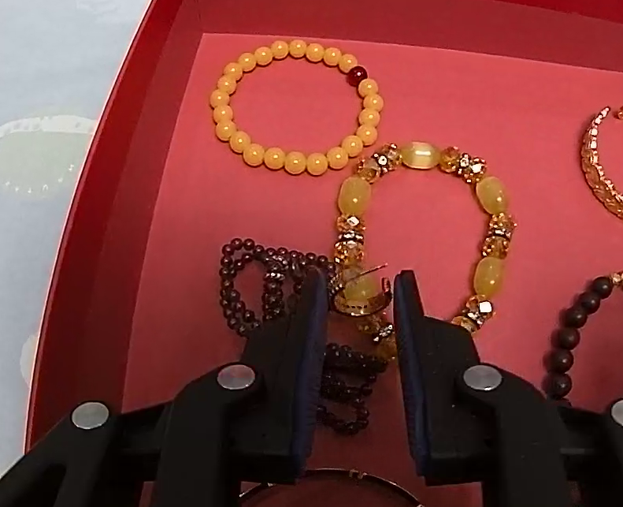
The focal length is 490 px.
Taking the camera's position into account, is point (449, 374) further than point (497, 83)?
No

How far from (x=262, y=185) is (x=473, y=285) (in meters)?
0.077

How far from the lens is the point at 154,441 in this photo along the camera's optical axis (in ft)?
0.242

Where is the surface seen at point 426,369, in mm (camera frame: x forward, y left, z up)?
(86, -21, -22)

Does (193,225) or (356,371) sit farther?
(193,225)

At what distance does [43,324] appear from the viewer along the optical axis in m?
0.095

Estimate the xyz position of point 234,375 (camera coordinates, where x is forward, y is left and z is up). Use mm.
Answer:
(82, 13, -21)

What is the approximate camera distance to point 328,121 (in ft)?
0.566

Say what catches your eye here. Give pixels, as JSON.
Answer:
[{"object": "small gold hoop earring", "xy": [358, 289]}, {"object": "dark garnet bead bracelet", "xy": [248, 285]}]

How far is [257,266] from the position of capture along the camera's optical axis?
151 millimetres

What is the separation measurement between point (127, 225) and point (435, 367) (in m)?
0.097

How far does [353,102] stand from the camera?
176 millimetres

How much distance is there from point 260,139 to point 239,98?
0.069 feet

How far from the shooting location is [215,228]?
15.7 centimetres

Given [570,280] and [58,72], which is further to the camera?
[58,72]

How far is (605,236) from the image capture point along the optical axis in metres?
0.157

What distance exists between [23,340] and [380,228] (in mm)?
127

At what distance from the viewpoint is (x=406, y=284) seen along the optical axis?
115 millimetres
